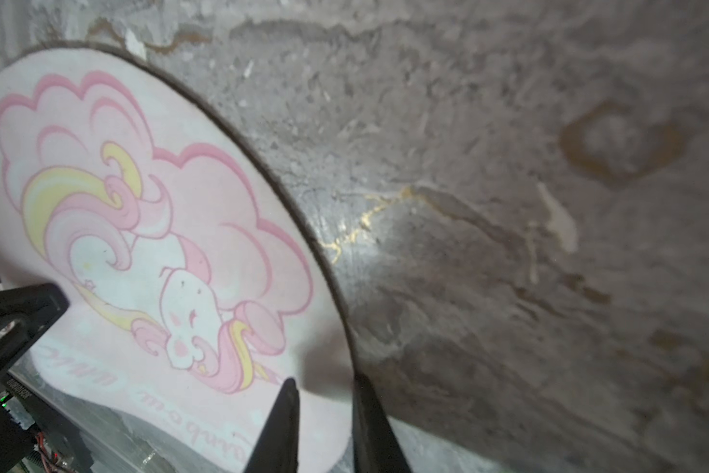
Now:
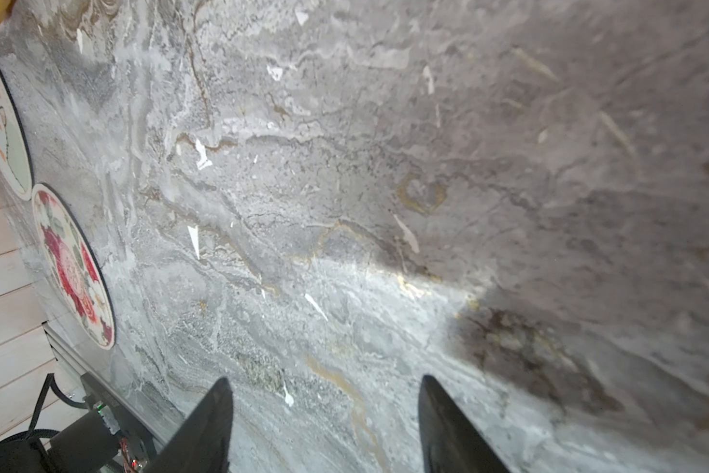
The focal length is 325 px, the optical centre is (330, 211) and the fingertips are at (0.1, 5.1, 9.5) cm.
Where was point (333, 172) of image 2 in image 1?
[418, 97]
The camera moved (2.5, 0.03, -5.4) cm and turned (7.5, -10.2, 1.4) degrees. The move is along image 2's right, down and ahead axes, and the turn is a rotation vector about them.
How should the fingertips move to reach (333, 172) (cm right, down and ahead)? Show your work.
In image 1: (418, 97)
Lens distortion: small
Without the rotation = (418, 97) rotated by (-7.5, 10.2, -1.4) degrees = (477, 134)
Disparity in x = 477 - 333 = 144 px
Pixels from centre = 477 - 330 = 147 px
Depth = (focal length * move right - pixels from centre * move ahead) / disparity = (325 * 2.5 - 147 * (-5.4)) / 144 = (812.5 - (-793.8)) / 144 = 1606.3 / 144 = 11.2 cm
Right of the camera = (x - centre x) * depth / focal length = (333 - 330) * 11.2 / 325 = 0.1 cm
Down from the camera = (y - centre y) * depth / focal length = (172 - 211) * 11.2 / 325 = -1.3 cm
From the fingertips = (right, down, depth) - fingertips = (0.1, -1.3, 11.2) - (0.1, 5.1, 9.5) = (0.0, -6.4, 1.7) cm
Between the fingers? no
